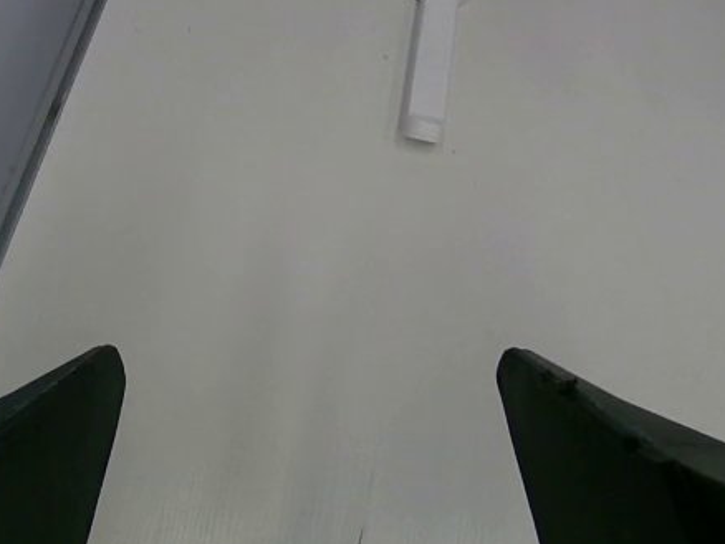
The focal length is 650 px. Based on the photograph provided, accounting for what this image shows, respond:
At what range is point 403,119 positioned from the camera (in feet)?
1.706

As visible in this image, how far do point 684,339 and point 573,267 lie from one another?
0.093 m

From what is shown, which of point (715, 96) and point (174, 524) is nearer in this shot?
point (174, 524)

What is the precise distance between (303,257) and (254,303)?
5.1 centimetres

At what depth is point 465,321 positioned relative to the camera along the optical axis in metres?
0.466

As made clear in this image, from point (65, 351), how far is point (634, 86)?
0.506 m

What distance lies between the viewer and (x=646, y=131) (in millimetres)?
550

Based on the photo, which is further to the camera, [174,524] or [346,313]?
[346,313]

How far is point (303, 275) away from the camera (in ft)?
1.534

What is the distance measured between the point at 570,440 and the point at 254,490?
1.087ft

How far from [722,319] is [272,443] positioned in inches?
13.43

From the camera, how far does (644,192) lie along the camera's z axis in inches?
20.71

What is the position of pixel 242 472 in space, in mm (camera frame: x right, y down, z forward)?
(-78, 129, 410)

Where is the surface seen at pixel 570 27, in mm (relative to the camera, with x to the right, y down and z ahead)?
(185, -219, 587)

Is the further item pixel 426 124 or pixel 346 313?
pixel 426 124

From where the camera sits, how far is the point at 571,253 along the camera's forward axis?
49.7 centimetres

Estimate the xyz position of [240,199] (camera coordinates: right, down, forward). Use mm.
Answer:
(-93, -55, 487)

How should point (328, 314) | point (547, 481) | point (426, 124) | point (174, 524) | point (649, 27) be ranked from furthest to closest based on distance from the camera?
point (649, 27) → point (426, 124) → point (328, 314) → point (174, 524) → point (547, 481)

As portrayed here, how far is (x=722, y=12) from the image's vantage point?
0.614 meters

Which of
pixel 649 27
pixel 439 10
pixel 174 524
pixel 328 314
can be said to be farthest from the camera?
pixel 649 27

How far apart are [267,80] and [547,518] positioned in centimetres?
47.2

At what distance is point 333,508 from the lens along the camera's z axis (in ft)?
1.336

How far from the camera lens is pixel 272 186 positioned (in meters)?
0.494
